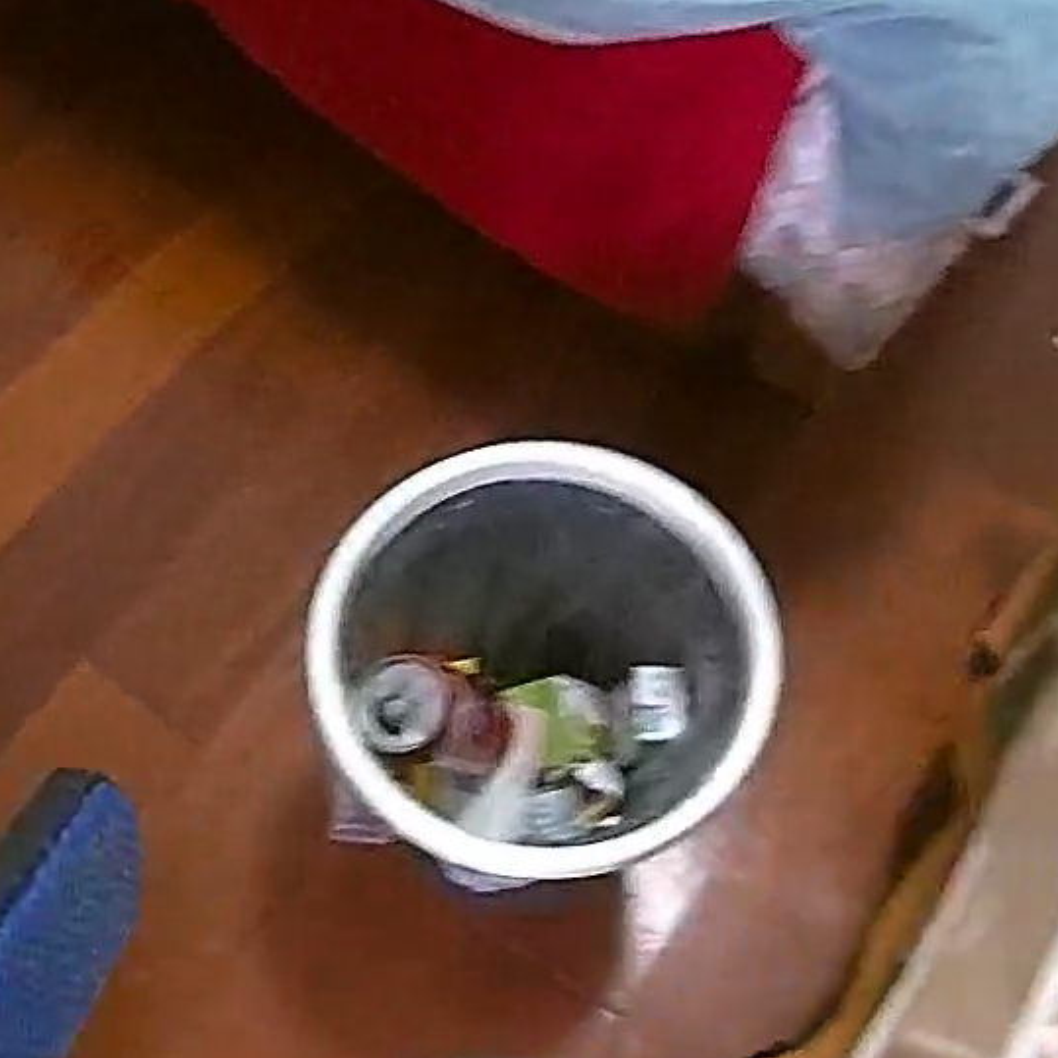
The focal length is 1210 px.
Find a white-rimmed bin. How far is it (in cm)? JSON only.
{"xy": [530, 560], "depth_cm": 74.3}
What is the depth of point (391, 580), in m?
0.68
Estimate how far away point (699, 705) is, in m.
0.70
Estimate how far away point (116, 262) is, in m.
1.09
